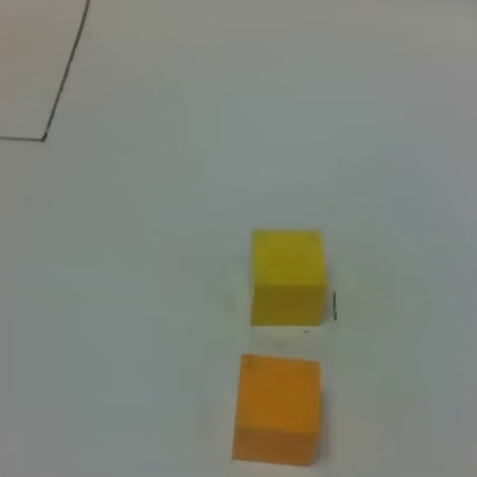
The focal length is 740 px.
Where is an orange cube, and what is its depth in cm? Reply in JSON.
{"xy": [275, 409], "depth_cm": 35.5}
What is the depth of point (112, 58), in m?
0.59
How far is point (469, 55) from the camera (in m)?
0.60
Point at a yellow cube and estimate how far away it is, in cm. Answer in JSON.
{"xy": [288, 277], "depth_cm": 40.3}
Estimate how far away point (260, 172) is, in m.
0.51
